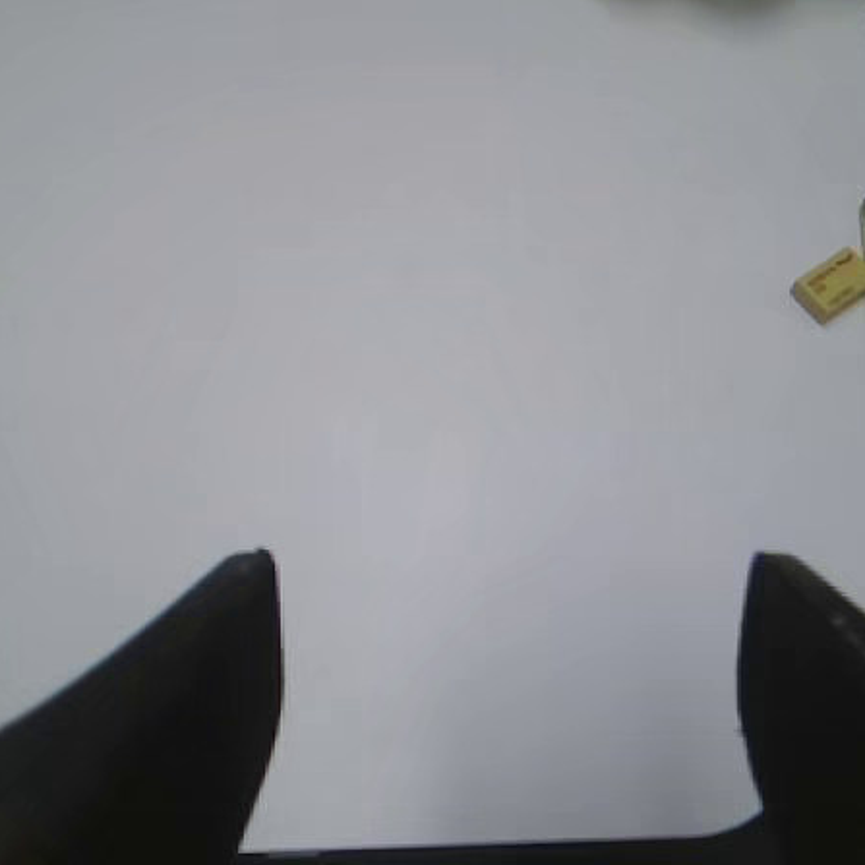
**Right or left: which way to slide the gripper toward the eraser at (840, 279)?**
right

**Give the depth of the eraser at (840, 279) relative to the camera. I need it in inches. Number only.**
16.6

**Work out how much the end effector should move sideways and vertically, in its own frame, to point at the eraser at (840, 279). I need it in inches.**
6.0 right, 1.7 down

